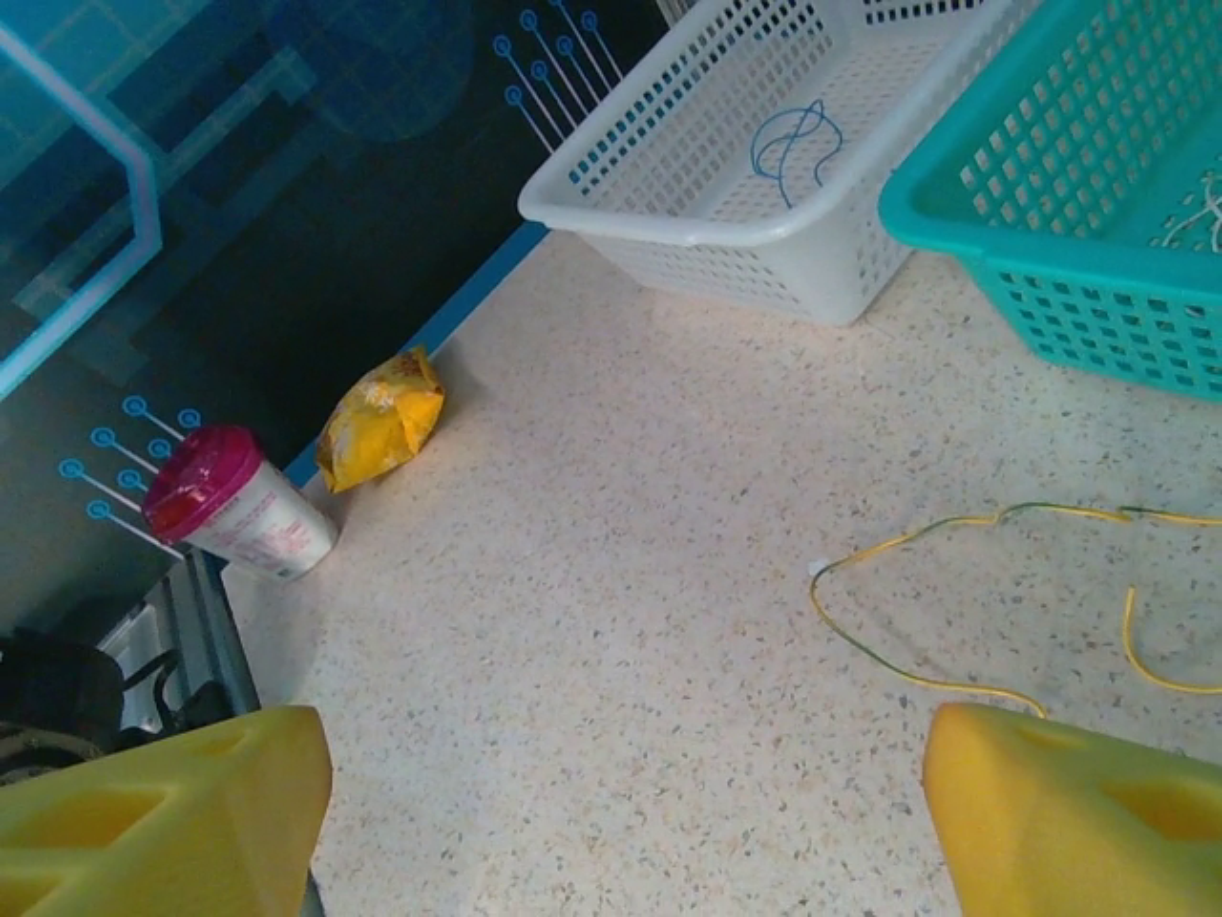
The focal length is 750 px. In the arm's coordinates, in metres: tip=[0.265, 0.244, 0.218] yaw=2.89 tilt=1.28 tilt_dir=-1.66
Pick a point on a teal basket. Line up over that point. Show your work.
Teal basket: at (1066, 180)
Where the gripper would land: below the picture
Gap right in the picture ≈ 0.146 m
Gap up in the picture ≈ 0.280 m
Picture right, in the arm's axes = (cos(yaw), sin(yaw)) = (cos(2.89), sin(2.89)) = (-0.969, 0.249)
Picture up, in the arm's axes = (-sin(yaw), cos(yaw)) = (-0.249, -0.969)
Move = gap right × picture right + gap up × picture up = 0.146 × (-0.969, 0.249) + 0.280 × (-0.249, -0.969) = (-0.211, -0.235) m
New position = tip + move = (0.265, 0.244) + (-0.211, -0.235) = (0.054, 0.009) m
Distance to move = √((-0.211)² + (-0.235)²) = 0.316 m
Lined up to begin with (within 0.02 m)? 0.316 ≥ 0.02, so no
